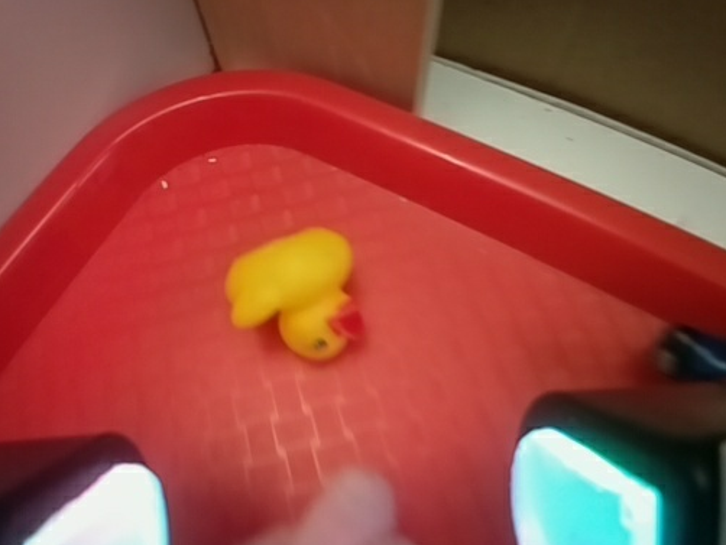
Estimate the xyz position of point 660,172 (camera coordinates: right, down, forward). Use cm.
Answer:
(10.1, -3.4, 16.1)

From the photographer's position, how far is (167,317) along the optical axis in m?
0.136

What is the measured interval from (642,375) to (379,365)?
0.234ft

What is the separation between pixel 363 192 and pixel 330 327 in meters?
0.051

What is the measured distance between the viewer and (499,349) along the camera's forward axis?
0.133 meters

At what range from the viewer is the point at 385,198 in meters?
0.153

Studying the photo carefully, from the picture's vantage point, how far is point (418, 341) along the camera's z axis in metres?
0.134

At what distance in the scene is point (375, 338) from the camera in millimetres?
134

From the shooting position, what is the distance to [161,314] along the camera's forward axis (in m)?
0.136

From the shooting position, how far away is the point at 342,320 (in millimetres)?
122

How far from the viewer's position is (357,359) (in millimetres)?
132

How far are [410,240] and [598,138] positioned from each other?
0.080m

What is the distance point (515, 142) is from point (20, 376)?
0.174 m

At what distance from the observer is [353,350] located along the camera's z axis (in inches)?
5.23

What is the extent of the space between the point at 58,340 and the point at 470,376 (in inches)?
4.71

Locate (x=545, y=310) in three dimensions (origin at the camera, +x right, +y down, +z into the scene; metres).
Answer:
(0.052, 0.011, 0.138)

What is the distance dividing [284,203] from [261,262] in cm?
3.6

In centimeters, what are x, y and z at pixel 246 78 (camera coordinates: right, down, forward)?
(-3.8, -6.3, 15.1)
